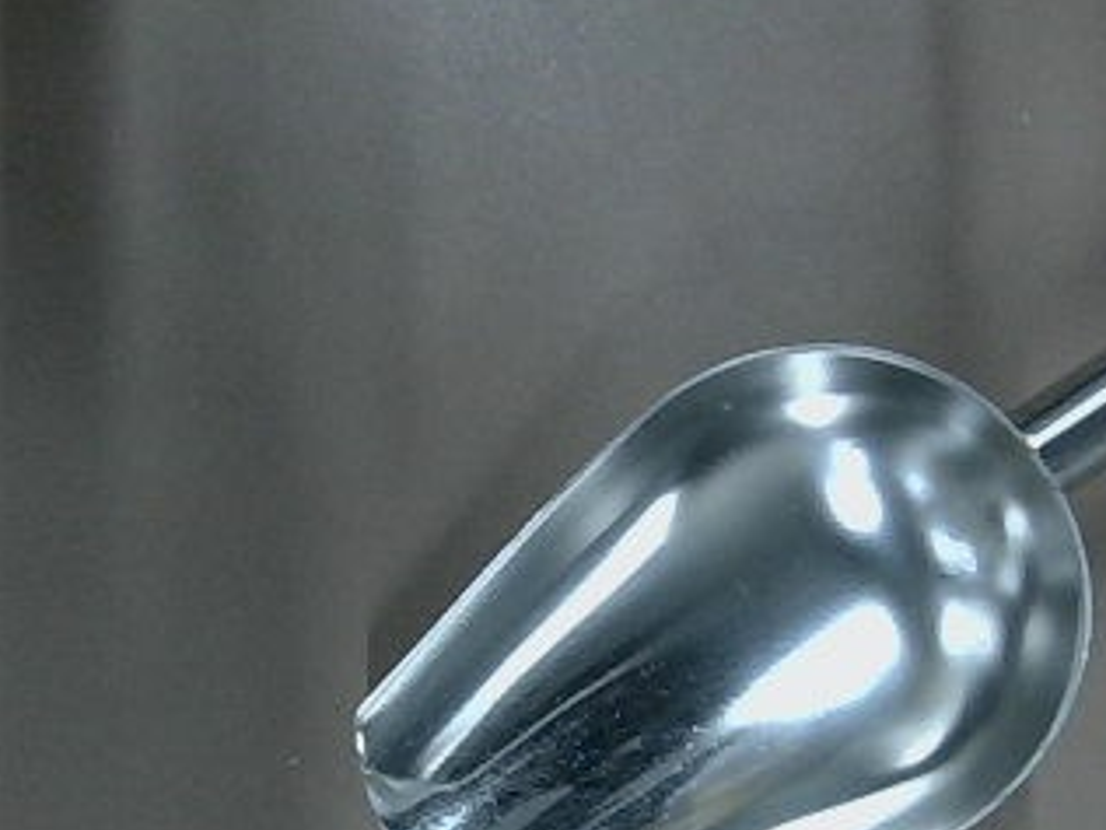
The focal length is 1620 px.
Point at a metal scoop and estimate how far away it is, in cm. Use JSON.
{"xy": [729, 663], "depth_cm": 31.8}
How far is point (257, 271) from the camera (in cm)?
33.9
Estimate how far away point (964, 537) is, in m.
0.311
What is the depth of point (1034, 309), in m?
0.339
